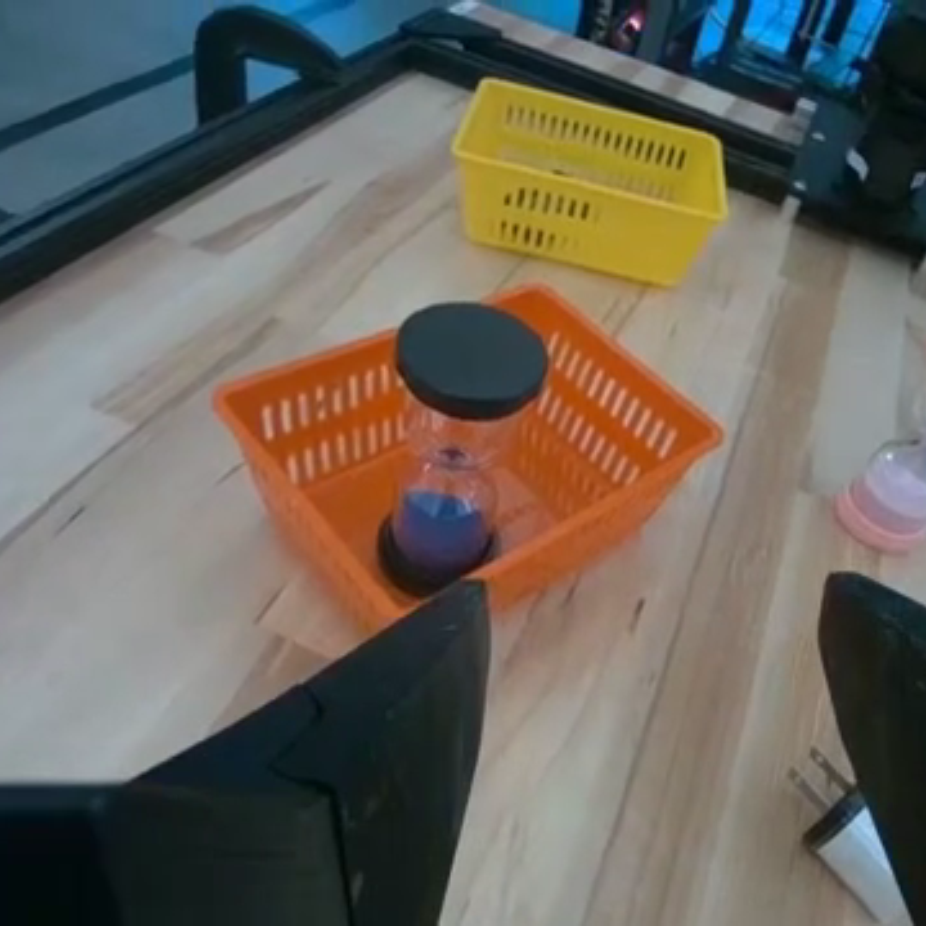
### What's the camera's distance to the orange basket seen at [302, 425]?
12.1 inches

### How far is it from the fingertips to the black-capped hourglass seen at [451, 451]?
6.5 inches

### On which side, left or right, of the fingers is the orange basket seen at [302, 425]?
Left

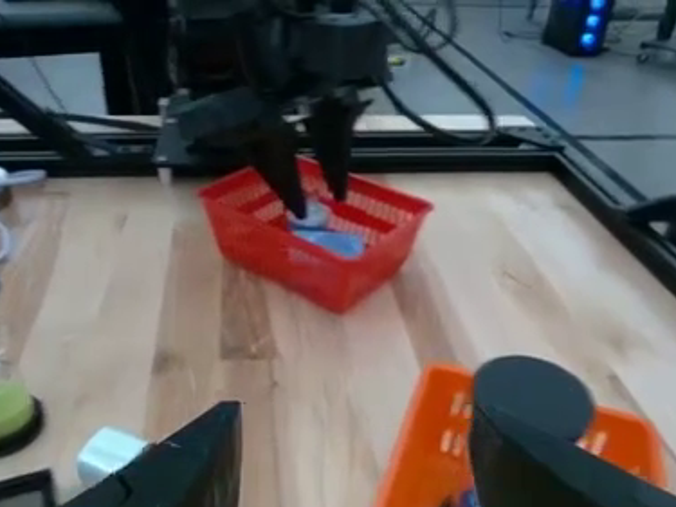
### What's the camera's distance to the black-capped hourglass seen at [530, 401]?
8.8 inches

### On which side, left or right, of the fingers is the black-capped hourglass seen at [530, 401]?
Right

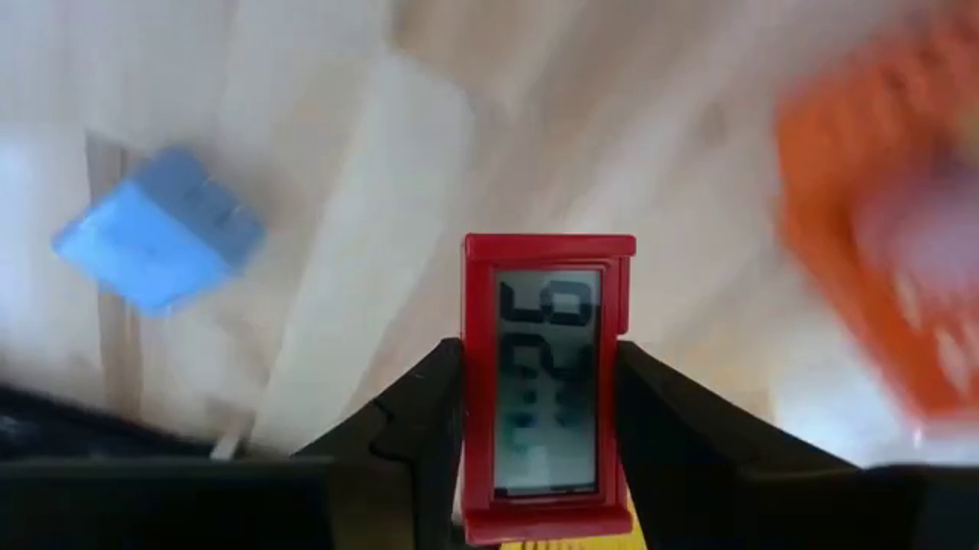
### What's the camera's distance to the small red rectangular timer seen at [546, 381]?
3.9 inches

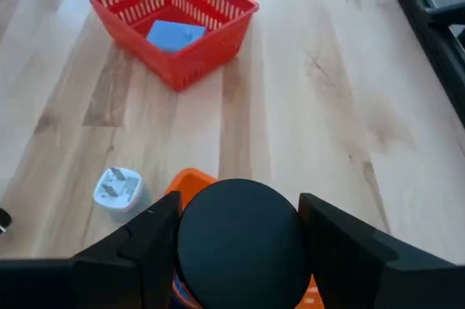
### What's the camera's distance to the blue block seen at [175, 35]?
11.1 inches

